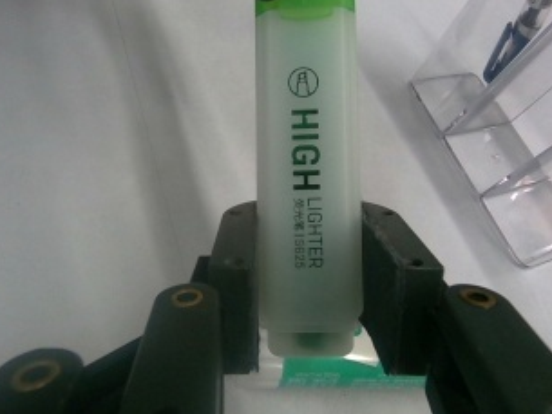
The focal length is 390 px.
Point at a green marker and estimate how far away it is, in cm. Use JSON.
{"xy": [308, 197], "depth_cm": 8.8}
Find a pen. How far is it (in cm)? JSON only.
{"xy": [520, 31], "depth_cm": 16.9}
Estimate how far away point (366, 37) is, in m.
0.251
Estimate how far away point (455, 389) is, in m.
0.066
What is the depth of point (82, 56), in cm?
19.3
